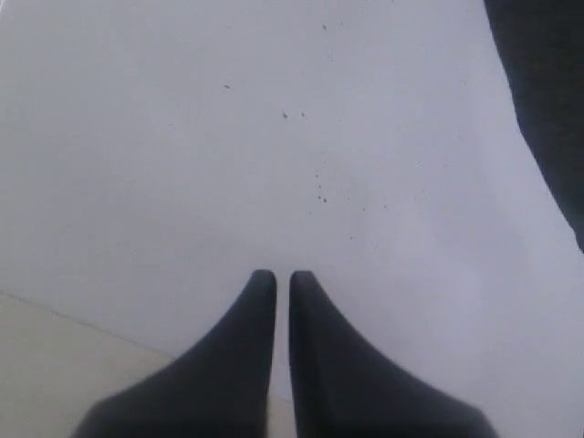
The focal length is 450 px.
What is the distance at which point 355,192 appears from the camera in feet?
2.109

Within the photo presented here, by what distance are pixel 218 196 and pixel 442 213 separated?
12.74 inches

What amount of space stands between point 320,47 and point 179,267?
369 mm

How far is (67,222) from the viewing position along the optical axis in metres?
0.644

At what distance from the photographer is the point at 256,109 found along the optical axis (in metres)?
0.614

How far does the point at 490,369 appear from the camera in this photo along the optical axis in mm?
709

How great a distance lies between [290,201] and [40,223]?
1.171 feet

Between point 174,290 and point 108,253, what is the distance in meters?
0.110

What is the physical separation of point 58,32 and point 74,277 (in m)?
0.340

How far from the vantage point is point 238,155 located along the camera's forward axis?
62.7cm

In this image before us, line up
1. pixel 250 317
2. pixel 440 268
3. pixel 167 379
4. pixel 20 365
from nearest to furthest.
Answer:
pixel 167 379, pixel 250 317, pixel 20 365, pixel 440 268

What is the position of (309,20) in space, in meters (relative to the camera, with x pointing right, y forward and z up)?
(0.026, 0.590, 0.233)

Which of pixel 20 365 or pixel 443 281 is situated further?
pixel 443 281

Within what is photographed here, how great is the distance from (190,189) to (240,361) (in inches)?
22.94

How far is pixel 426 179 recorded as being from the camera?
64.3cm

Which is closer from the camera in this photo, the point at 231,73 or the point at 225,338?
the point at 225,338

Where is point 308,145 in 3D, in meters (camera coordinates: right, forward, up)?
(0.026, 0.626, 0.074)

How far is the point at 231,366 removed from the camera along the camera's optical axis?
0.068m

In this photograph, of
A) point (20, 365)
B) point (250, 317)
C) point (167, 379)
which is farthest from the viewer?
point (20, 365)

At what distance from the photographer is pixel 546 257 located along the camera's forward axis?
67.0cm

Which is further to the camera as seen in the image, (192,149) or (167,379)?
(192,149)

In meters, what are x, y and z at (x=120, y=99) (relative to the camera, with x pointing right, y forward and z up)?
(-0.227, 0.607, 0.134)

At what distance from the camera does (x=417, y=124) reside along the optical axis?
24.60 inches
